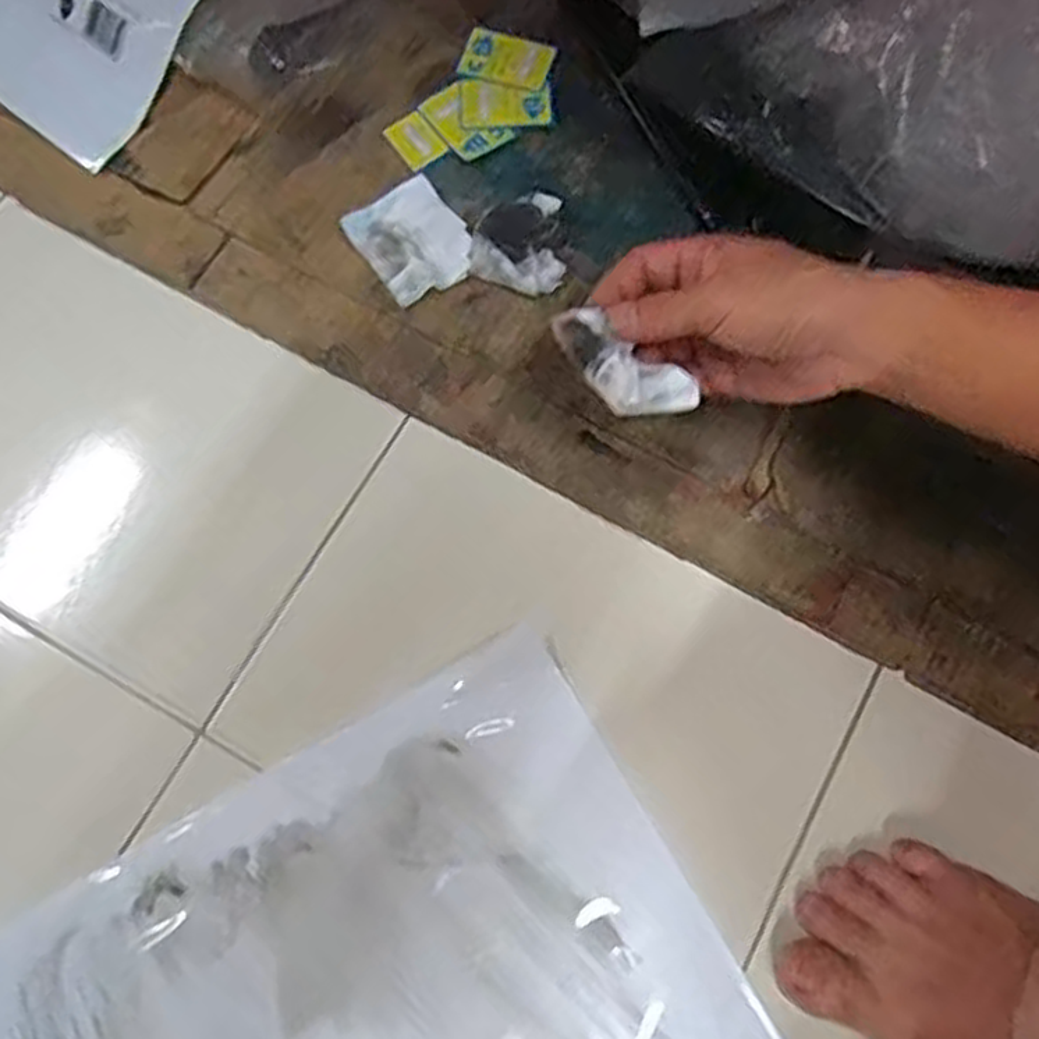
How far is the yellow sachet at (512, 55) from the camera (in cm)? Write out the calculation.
Edges: (464, 50), (550, 71)
Actual size ≈ 5.8 cm
Apparent size = √((550 - 464)² + (71 - 50)²) = 89 px
Focal length ≈ 950 px
Distance = focal length · actual size / apparent size = 950 · 5.8 / 89 = 61.9 cm
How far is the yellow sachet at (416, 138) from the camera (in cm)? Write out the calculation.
Edges: (398, 119), (432, 162)
Actual size ≈ 3.5 cm
Apparent size = √((432 - 398)² + (162 - 119)²) = 55 px
Distance = focal length · actual size / apparent size = 950 · 3.5 / 55 = 60.5 cm
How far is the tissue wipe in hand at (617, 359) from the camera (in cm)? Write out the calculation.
Edges: (554, 318), (688, 412)
Actual size ≈ 8.0 cm
Apparent size = √((688 - 554)² + (412 - 318)²) = 164 px
Distance = focal length · actual size / apparent size = 950 · 8.0 / 164 = 46.3 cm
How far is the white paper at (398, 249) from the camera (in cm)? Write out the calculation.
Edges: (391, 190), (447, 289)
Actual size ≈ 6.9 cm
Apparent size = √((447 - 391)² + (289 - 190)²) = 114 px
Distance = focal length · actual size / apparent size = 950 · 6.9 / 114 = 57.5 cm
